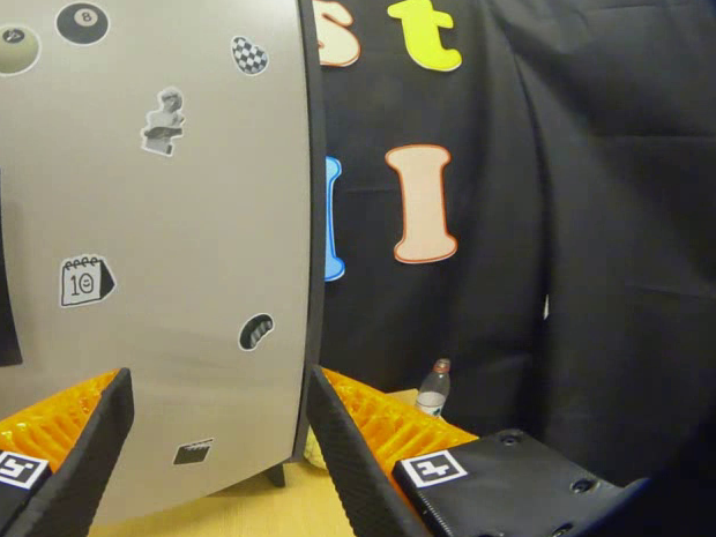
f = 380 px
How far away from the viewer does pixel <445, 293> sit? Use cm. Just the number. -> 89.1
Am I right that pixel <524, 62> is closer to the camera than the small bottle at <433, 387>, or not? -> Nope.
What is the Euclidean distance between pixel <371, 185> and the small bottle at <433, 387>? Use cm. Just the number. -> 47.9
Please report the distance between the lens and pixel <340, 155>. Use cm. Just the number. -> 76.5
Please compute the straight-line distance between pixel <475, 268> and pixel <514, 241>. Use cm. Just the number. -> 13.4
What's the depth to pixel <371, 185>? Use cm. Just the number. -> 79.6
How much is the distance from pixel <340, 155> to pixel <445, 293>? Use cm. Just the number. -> 43.5
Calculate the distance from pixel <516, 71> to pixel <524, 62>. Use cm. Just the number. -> 4.1
